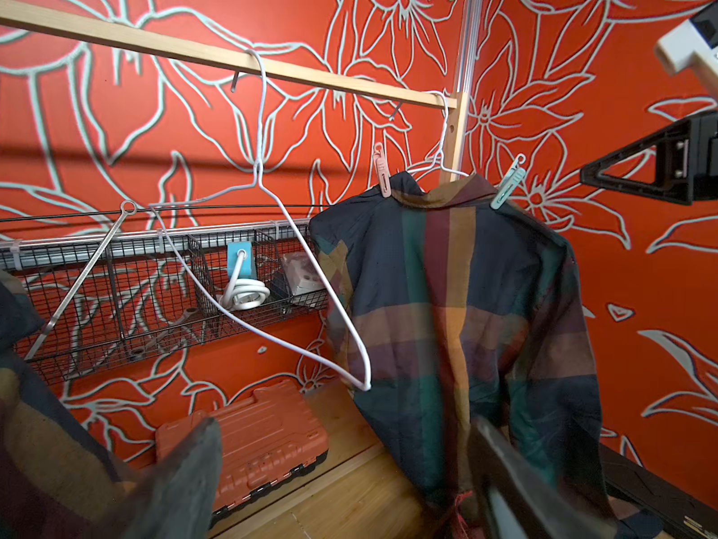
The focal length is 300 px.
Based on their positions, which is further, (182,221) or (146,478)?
(182,221)

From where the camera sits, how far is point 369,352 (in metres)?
0.465

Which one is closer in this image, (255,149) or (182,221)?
(182,221)

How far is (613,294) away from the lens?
0.664 m

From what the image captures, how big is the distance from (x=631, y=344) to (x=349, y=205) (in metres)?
0.657

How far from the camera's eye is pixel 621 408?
682 millimetres

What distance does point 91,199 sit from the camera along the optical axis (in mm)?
411

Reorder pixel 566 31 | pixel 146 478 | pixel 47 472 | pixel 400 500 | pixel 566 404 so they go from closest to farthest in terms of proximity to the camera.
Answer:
1. pixel 146 478
2. pixel 47 472
3. pixel 566 404
4. pixel 400 500
5. pixel 566 31

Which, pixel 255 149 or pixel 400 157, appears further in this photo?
pixel 400 157

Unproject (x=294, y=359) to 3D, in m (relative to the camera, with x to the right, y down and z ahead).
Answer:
(-0.155, 0.199, 0.722)

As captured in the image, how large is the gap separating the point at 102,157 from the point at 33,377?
312 millimetres

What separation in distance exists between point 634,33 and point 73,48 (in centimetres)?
92.4

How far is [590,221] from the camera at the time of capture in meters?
0.675

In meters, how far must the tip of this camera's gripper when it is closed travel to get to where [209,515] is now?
0.044

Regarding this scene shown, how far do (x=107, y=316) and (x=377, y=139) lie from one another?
0.616m

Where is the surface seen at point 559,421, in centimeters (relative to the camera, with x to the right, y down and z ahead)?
(27.5, 19.6, 43.4)

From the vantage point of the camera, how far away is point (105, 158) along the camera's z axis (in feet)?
1.338

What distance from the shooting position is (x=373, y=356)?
46.7 centimetres

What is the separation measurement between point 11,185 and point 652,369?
109.7cm

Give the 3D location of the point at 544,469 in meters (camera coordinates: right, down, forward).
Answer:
(0.271, 0.274, 0.463)

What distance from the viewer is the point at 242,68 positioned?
27.5cm

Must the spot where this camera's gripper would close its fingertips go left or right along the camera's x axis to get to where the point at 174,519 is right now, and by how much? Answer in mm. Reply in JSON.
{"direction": "left", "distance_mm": 40}

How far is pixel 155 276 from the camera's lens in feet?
1.603

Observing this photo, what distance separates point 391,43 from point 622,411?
91.6 centimetres

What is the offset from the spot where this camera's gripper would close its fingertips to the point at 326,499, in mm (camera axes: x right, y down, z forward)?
(-51, 311, 416)

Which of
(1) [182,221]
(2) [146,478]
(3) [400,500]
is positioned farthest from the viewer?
(3) [400,500]

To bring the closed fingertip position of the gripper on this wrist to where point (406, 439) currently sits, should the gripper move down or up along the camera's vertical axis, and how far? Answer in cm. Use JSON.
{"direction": "down", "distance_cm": 19.6}
